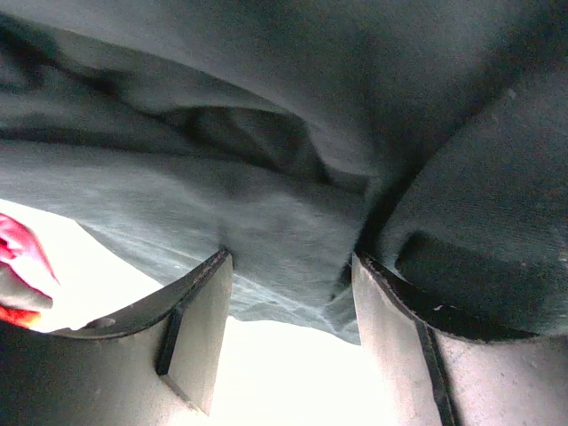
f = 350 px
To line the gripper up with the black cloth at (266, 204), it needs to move 1.0 centimetres left.
